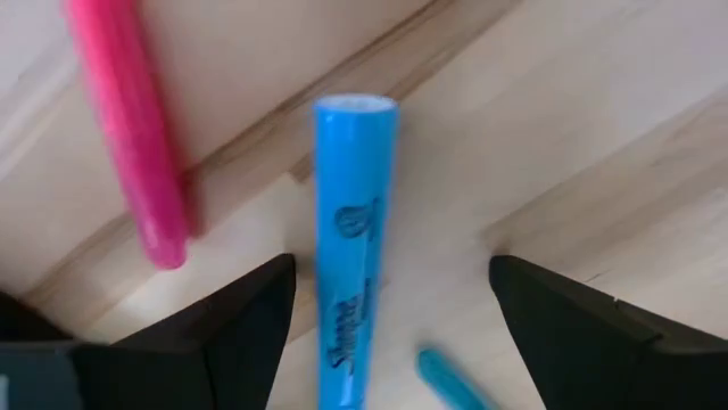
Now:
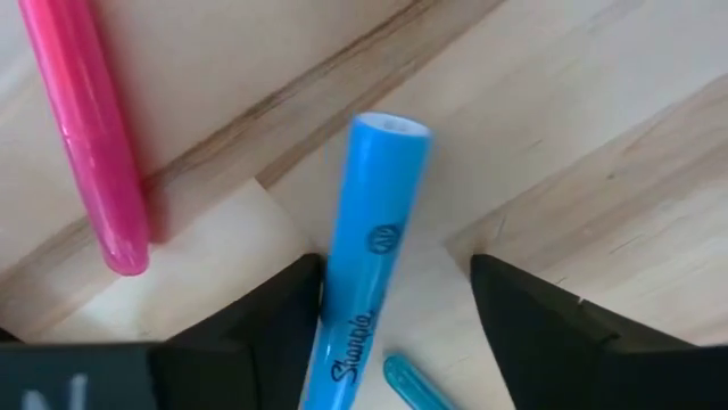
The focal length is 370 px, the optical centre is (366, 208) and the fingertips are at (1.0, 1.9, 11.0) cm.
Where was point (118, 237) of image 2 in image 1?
[158, 231]
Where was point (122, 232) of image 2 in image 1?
[160, 226]
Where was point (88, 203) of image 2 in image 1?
[129, 197]
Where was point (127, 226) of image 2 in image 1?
[165, 219]
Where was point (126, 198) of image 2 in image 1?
[164, 192]
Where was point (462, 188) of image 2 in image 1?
[488, 183]
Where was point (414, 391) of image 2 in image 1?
[448, 385]
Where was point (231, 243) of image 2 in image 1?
[266, 235]
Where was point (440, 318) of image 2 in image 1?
[472, 313]
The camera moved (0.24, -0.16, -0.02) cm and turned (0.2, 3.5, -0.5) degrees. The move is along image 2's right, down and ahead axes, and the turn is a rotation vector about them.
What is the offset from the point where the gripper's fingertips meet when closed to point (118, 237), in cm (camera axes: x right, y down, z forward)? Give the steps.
Same point in image 1: (158, 231)
Lens distortion: small
Corrected for the turn = (158, 231) rotated by (-0.2, -3.5, 0.5) degrees = (127, 231)
Parallax in x = 127 - 118 = 9 px, too small to triangulate
Depth by eye ≈ 9.3 cm
Right of the camera = (x - centre x) × depth / focal length = (118 - 366) × 9.3 / 370 = -6.2 cm
Down from the camera = (y - centre y) × depth / focal length = (237 - 208) × 9.3 / 370 = 0.7 cm
Offset = (right, down, depth) - fingertips = (-6.2, 0.7, 9.3) - (1.0, 1.9, 11.0) = (-7.2, -1.2, -1.7) cm
Between the fingers? no
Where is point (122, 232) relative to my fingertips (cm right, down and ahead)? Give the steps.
Same point in image 1: (160, 226)
Lens distortion: small
Corrected for the turn = (160, 226) rotated by (-0.2, -3.5, 0.5) degrees = (129, 226)
Parallax in x = 129 - 122 = 7 px, too small to triangulate
Depth by eye ≈ 9.3 cm
Right of the camera = (x - centre x) × depth / focal length = (122 - 366) × 9.3 / 370 = -6.1 cm
Down from the camera = (y - centre y) × depth / focal length = (232 - 208) × 9.3 / 370 = 0.6 cm
Offset = (right, down, depth) - fingertips = (-6.1, 0.6, 9.3) - (1.0, 1.9, 11.0) = (-7.1, -1.3, -1.7) cm
Between the fingers? no
